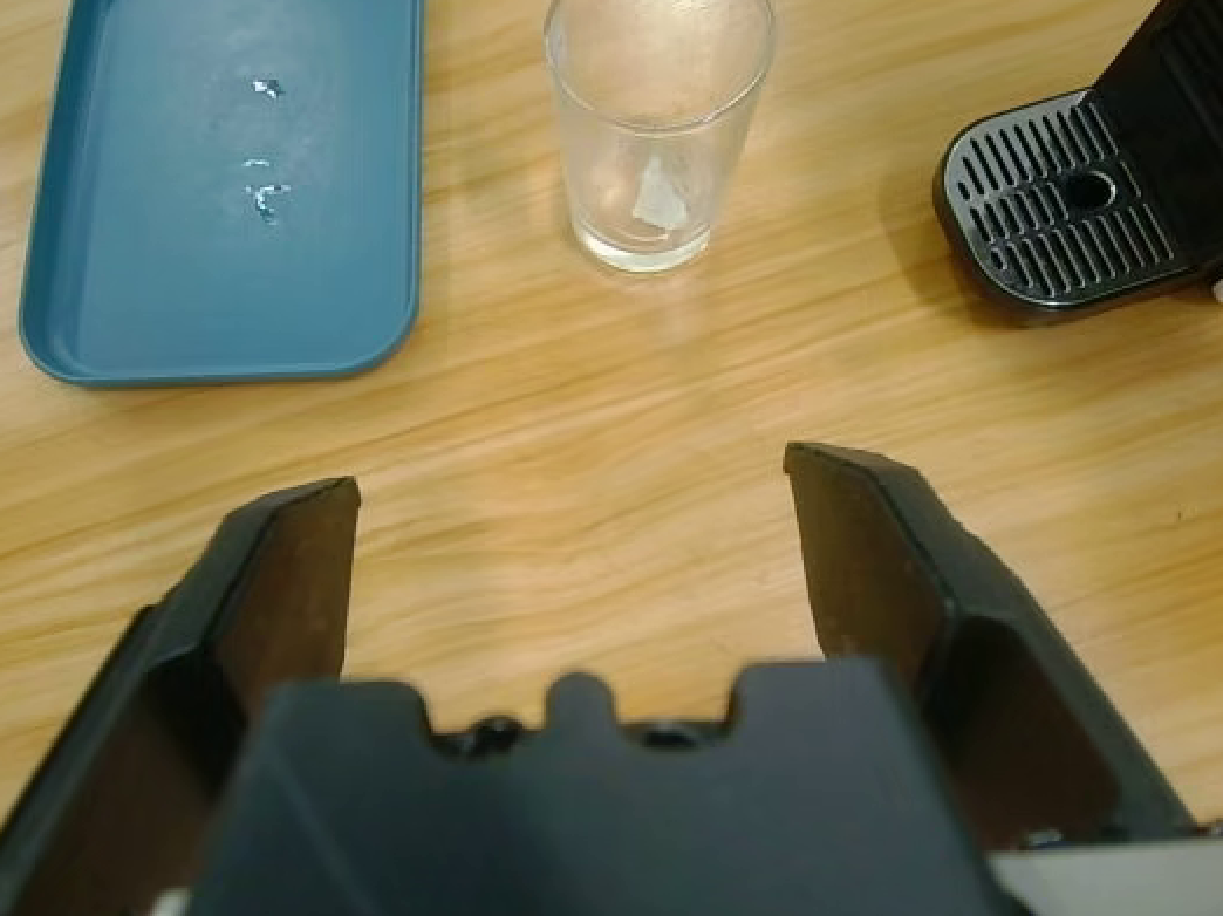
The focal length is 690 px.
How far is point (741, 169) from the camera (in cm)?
29.8
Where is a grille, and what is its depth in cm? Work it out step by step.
Location: (1057, 216)
Edge pixels: (1010, 113), (1096, 295)
Size in the image = sqrt((1096 - 1010)^2 + (295 - 113)^2) = 201 px
True size ≈ 8.0 cm
Depth = focal length * true size / size in the image = 690 * 8.0 / 201 = 27.5 cm
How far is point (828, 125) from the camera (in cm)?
30.0
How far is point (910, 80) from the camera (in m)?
0.301
